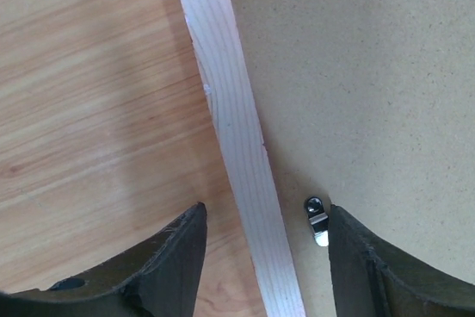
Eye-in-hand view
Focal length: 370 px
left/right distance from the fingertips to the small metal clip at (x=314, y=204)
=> right by 1.9 cm
